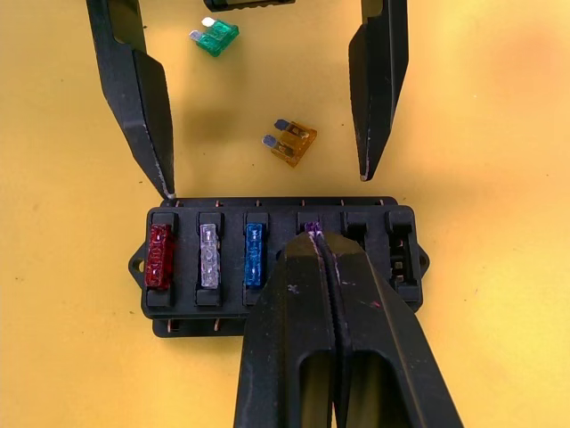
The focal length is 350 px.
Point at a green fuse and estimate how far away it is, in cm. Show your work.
Pixel: (215, 35)
Edge pixels: (201, 47), (226, 22)
Span in the image = sqrt((226 - 201)^2 + (47 - 22)^2) = 35 px
Actual span: about 1.6 cm
Distance from the camera = focal length * actual span / span in the image = 350 * 1.6 / 35 = 16.0 cm
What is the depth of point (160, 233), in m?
0.11
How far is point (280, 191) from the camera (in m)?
0.14
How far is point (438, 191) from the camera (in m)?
0.14
